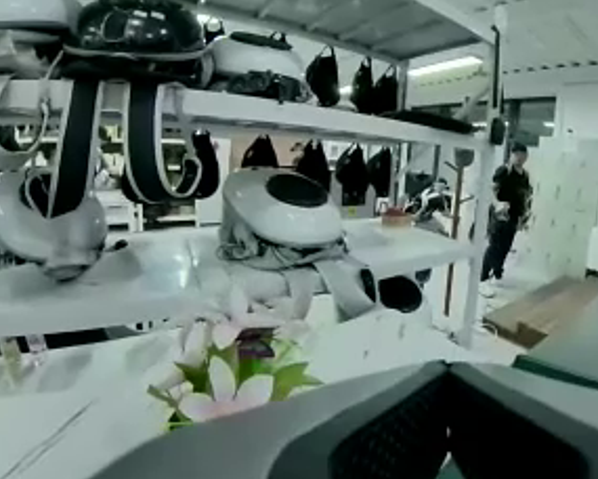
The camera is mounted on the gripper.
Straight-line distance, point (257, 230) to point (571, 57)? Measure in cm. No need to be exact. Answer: The distance is about 422 centimetres.
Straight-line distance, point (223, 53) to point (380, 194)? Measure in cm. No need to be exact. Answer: The distance is about 107 centimetres.
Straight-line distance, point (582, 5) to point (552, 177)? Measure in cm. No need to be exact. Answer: The distance is about 231 centimetres.
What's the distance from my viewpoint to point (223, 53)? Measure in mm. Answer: Approximately 782 millimetres.
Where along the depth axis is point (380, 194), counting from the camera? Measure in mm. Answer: Roughly 1622 millimetres from the viewpoint.
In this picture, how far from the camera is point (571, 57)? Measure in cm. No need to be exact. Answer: Approximately 247 centimetres.
